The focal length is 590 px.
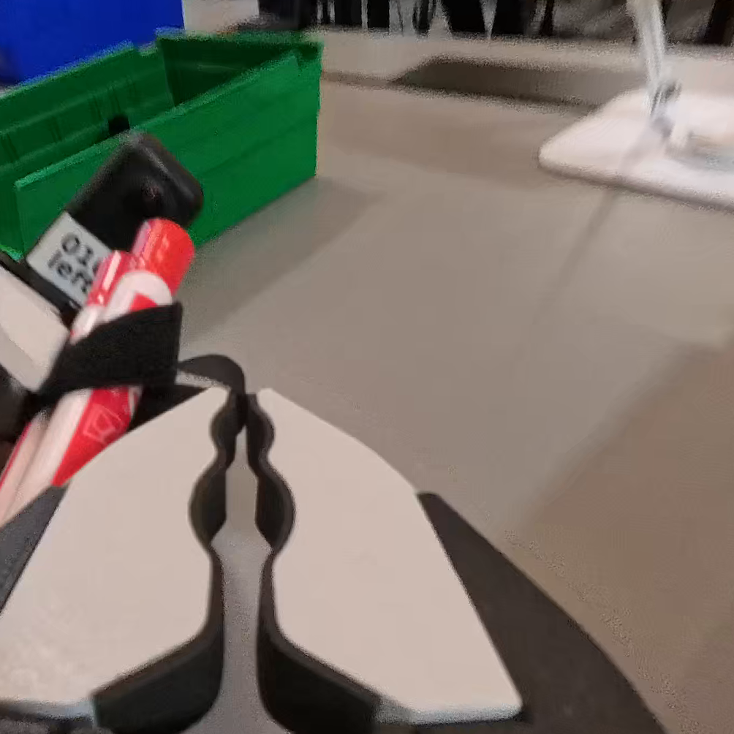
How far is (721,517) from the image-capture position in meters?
0.260

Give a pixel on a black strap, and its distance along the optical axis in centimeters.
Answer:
(120, 346), 13.7 centimeters

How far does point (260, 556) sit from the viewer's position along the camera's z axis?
241 mm

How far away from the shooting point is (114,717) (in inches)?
2.24

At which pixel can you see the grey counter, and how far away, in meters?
(607, 410), 0.308 meters

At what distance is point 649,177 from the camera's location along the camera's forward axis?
0.486m

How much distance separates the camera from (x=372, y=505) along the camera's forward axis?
95 millimetres

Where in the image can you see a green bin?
[150,137]

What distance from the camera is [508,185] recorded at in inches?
19.70

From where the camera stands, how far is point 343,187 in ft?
1.717
